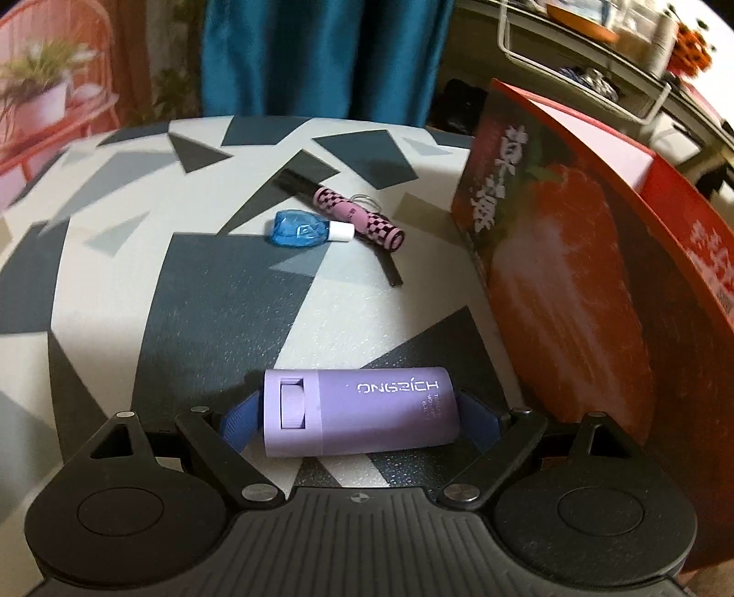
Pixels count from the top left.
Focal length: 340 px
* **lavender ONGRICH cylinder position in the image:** (357, 412)
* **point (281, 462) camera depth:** 14.1 cm
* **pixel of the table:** (114, 274)
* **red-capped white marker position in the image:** Not in this picture
